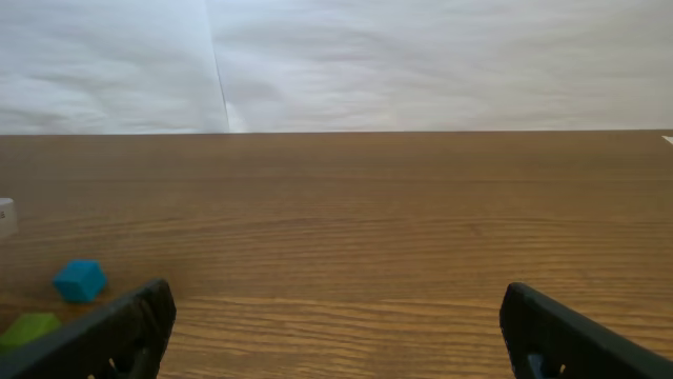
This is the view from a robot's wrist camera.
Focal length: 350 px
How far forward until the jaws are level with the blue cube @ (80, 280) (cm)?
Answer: Something like 15.7 cm.
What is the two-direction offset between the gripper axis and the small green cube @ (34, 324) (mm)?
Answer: It's 235 mm to the left and 141 mm down.
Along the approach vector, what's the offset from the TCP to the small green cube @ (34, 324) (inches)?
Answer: Estimated 4.2 in.
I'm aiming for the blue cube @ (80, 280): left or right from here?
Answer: Going by the photo, left.
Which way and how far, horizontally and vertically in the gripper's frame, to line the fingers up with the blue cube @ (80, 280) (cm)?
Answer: The in-plane displacement from the gripper axis to the blue cube @ (80, 280) amounts to 23.4 cm to the left and 14.2 cm down.
